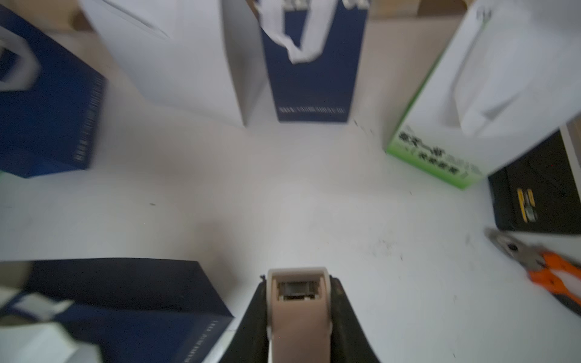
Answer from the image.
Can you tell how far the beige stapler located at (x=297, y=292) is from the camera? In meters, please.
0.079
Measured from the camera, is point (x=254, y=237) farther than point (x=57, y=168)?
no
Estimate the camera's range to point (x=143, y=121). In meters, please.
0.386
